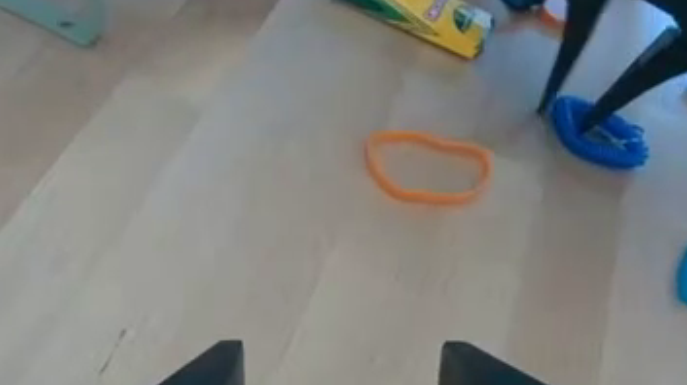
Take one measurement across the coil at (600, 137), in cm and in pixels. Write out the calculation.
Actual span ≈ 6.2 cm
Endpoints: (549, 113), (647, 159)
Span in pixels = √((647 − 549)² + (159 − 113)²) = 108 px
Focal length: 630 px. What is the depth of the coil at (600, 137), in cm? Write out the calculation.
Distance from the camera = focal length × actual span / span in pixels = 630 × 6.2 / 108 = 36.2 cm
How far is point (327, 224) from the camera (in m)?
0.316
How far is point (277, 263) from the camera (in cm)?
30.0
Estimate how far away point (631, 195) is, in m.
0.360
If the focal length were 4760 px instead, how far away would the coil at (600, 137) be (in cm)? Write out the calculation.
Distance from the camera = focal length × actual span / span in pixels = 4760 × 6.2 / 108 = 273.3 cm
